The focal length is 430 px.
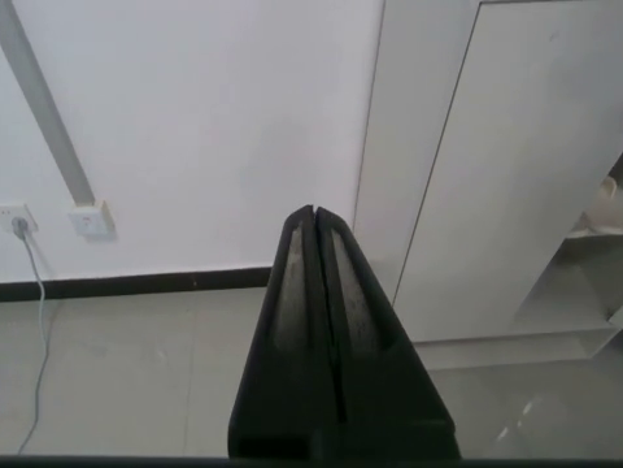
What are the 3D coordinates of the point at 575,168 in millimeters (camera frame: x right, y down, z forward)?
(289, -72, 489)

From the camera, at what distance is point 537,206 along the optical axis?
1.711 ft

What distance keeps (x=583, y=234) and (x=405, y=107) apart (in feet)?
1.190

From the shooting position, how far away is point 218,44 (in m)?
0.568

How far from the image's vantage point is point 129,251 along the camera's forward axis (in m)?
0.795

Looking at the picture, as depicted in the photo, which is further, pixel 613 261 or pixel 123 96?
pixel 613 261

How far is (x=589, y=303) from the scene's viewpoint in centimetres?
78.6

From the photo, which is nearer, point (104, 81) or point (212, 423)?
point (104, 81)

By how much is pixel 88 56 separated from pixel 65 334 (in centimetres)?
54.0

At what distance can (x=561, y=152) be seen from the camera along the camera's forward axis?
469 millimetres

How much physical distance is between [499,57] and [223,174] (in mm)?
454

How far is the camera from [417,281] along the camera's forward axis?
1.927ft

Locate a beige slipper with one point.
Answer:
(606,195)

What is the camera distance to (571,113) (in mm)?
436

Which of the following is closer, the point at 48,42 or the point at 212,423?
the point at 48,42

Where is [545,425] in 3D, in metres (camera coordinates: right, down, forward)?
(0.408, 0.336, 0.767)

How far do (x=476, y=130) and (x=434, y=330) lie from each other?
0.371 metres

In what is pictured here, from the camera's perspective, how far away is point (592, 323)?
759 millimetres
